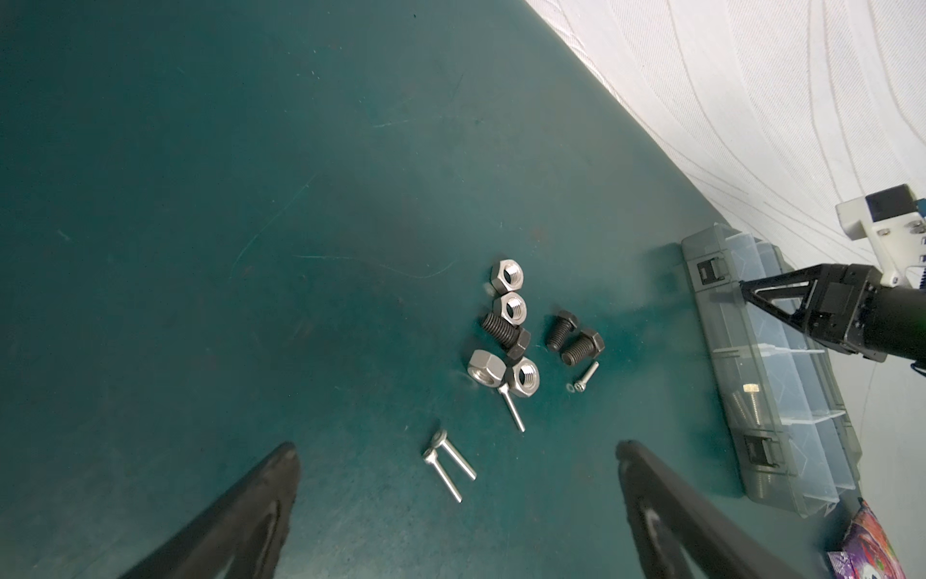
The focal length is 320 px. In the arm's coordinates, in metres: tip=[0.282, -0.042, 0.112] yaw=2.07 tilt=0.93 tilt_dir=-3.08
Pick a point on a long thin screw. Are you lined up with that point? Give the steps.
Long thin screw: pixel (503, 389)
Where the gripper would land if it went straight down: (357, 440)
Error right in the image ~ 0.098 m
Error up in the image ~ 0.027 m
Image right, in the arm's axes = (cos(yaw), sin(yaw)) = (cos(2.07), sin(2.07)) = (-0.479, 0.878)
Image up, in the arm's axes = (-sin(yaw), cos(yaw)) = (-0.878, -0.479)
Move = error right * image right + error up * image up = 0.098 * (-0.479, 0.878) + 0.027 * (-0.878, -0.479) = (-0.071, 0.073) m
Goal = tip + move = (0.282, -0.042) + (-0.071, 0.073) = (0.211, 0.031) m
Distance to move = sqrt((-0.071)**2 + 0.073**2) = 0.102 m
Lined up (within 0.02 m)? 0.102 >= 0.02, so no
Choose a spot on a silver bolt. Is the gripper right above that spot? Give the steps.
Silver bolt: pixel (439, 441)
Where the gripper would land if it went straight down: (357, 440)
Error right in the image ~ 0.047 m
Error up in the image ~ -0.003 m
Image right, in the arm's axes = (cos(yaw), sin(yaw)) = (cos(2.07), sin(2.07)) = (-0.479, 0.878)
Image up, in the arm's axes = (-sin(yaw), cos(yaw)) = (-0.878, -0.479)
Move = error right * image right + error up * image up = 0.047 * (-0.479, 0.878) + (-0.003) * (-0.878, -0.479) = (-0.020, 0.043) m
Goal = tip + move = (0.282, -0.042) + (-0.020, 0.043) = (0.262, 0.001) m
Distance to move = sqrt((-0.020)**2 + 0.043**2) = 0.047 m
Lined up (within 0.02 m)? 0.047 >= 0.02, so no
